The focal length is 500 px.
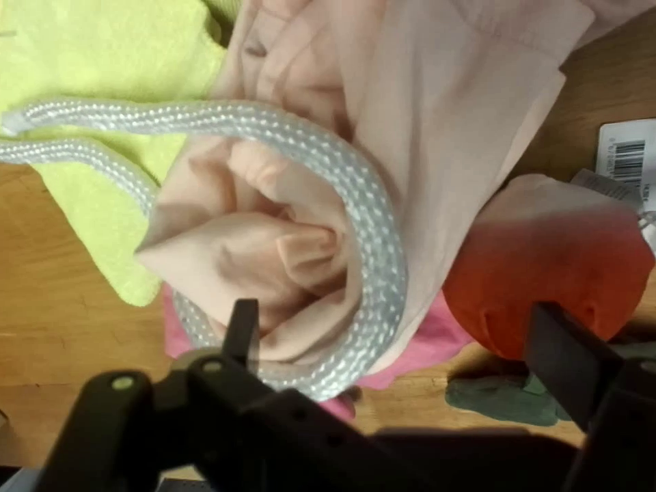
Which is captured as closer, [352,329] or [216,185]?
[352,329]

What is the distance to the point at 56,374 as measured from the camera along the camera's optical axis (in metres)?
0.463

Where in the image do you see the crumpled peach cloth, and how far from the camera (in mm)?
(441, 102), 170 mm

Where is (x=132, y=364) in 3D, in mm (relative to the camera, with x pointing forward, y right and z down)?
(422, -169, 102)

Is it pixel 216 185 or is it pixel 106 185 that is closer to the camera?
pixel 216 185

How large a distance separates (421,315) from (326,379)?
0.075m

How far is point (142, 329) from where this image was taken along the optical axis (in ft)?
1.278

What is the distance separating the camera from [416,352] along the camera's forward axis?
0.281 meters

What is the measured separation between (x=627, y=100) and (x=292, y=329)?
168mm

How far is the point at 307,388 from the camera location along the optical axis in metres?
0.167

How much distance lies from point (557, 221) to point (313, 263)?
0.097m

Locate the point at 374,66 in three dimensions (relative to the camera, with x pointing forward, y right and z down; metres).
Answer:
(0.158, 0.014, -0.056)

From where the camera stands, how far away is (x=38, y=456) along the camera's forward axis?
1.918 ft

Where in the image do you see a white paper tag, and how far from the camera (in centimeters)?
[646, 154], 22.5 centimeters

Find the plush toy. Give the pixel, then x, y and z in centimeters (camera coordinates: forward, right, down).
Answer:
[551,267], at (19.4, 8.4, 0.8)

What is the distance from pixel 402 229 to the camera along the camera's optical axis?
0.168 metres

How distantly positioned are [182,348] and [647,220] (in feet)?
0.860

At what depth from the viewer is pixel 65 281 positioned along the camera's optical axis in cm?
37.7

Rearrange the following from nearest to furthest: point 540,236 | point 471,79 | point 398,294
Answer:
point 398,294, point 471,79, point 540,236

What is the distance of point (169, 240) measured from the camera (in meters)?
0.187
